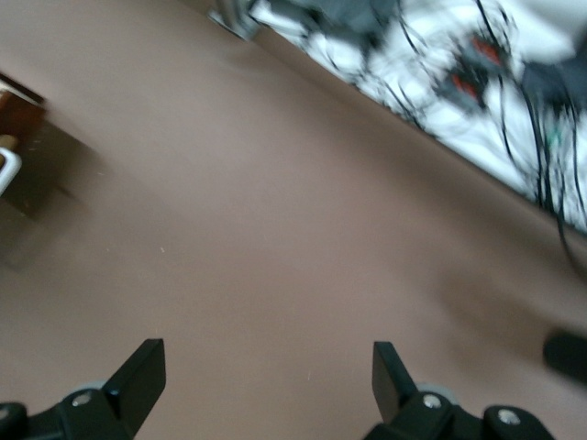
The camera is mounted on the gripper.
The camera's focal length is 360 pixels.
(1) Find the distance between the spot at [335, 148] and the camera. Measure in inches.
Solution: 26.1 in.
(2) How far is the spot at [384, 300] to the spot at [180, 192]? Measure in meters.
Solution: 0.426 m.
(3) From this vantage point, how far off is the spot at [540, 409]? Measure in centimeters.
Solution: 62.5 cm.
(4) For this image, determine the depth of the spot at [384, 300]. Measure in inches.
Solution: 25.3 in.
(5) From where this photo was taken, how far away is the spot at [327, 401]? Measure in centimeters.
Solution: 63.3 cm.
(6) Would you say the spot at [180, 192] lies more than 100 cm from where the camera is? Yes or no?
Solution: No.
